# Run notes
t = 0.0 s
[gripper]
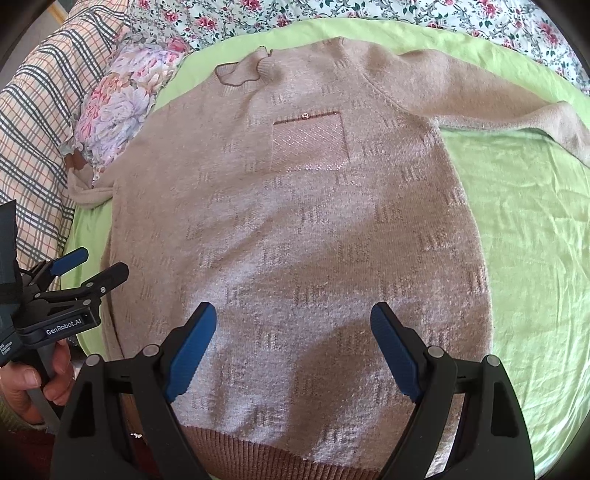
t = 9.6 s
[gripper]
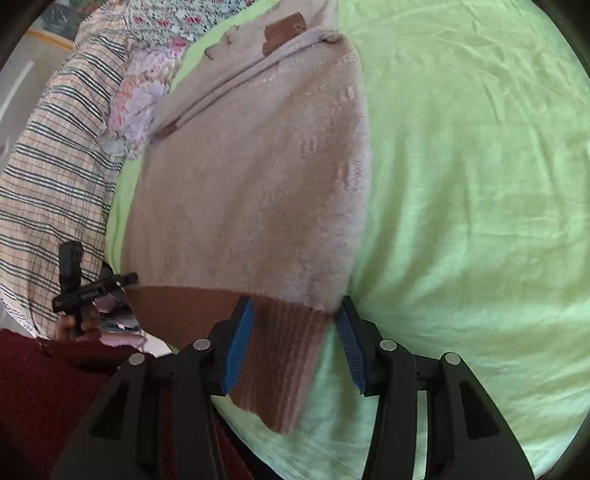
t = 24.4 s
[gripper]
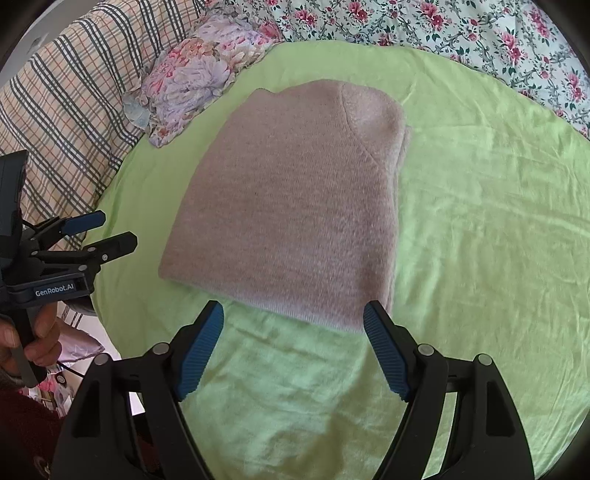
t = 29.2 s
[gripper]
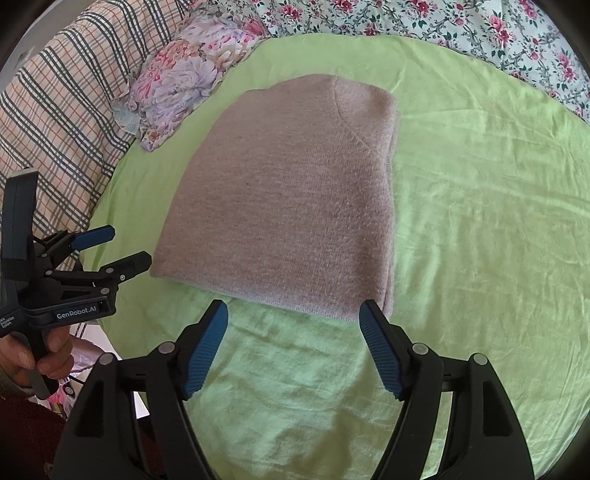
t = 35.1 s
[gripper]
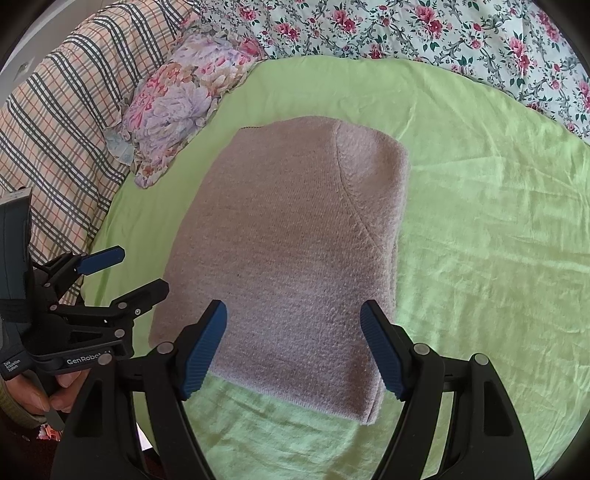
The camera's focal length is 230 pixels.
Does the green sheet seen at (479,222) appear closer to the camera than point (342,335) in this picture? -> Nope.
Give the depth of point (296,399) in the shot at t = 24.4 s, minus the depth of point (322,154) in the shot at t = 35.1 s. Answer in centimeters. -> -5.1
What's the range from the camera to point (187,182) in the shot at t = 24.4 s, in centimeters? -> 31.8
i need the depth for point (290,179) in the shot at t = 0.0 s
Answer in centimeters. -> 24.0
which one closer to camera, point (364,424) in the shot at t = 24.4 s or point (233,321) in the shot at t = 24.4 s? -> point (364,424) in the shot at t = 24.4 s
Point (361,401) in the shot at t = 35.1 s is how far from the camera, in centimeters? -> 12.1
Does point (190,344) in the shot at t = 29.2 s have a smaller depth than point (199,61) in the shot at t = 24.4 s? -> Yep.
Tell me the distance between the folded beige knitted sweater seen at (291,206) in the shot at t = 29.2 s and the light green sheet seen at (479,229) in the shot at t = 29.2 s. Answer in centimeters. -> 18.3
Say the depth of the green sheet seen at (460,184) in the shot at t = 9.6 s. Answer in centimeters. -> 9.9
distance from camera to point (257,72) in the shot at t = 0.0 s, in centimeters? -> 31.5
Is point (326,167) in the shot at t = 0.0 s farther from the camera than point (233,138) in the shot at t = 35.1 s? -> Nope.
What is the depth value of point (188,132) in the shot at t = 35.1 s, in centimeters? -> 44.0
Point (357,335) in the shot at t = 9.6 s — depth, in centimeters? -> 8.2
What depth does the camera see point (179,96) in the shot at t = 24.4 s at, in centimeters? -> 39.9
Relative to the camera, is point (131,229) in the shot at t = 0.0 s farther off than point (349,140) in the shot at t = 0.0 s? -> Yep.
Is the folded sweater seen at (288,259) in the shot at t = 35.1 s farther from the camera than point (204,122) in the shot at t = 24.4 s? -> Nope.
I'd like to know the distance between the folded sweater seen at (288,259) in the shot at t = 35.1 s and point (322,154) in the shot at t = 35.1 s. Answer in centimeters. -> 11.2
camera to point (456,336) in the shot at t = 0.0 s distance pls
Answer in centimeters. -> 14.2
